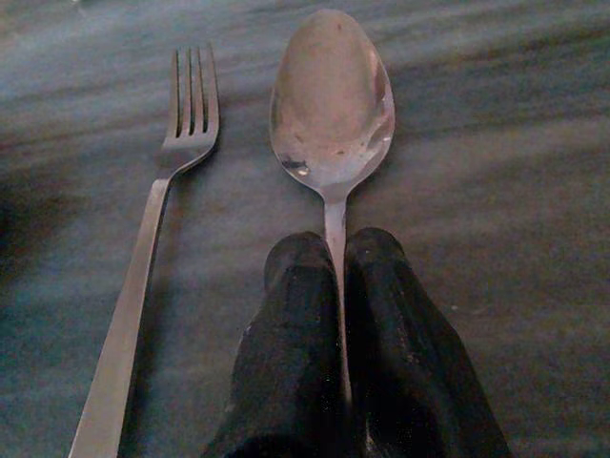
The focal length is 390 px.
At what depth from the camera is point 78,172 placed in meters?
0.143

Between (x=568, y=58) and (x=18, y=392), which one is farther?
(x=568, y=58)

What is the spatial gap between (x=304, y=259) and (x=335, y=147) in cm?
4.9

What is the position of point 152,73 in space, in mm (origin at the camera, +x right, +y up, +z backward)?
(-67, 66, -171)

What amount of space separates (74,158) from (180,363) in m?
0.101

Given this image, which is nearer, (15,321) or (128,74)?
(15,321)

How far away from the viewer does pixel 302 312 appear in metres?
0.065

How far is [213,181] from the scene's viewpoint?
123 millimetres

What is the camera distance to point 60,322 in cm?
10.5

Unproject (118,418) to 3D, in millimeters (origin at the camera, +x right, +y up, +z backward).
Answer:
(-40, -43, -84)

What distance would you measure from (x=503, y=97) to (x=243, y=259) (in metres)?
0.093

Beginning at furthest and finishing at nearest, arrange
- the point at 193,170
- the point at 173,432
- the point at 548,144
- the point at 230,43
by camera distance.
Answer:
the point at 230,43 → the point at 193,170 → the point at 548,144 → the point at 173,432

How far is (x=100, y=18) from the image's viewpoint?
0.740 ft

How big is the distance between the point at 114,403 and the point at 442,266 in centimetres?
8.1

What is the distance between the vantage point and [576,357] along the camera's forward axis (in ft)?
0.246

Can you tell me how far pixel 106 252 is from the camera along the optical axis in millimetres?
116

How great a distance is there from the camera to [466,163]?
107mm

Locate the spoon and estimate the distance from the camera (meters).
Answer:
[333, 106], 0.124 meters
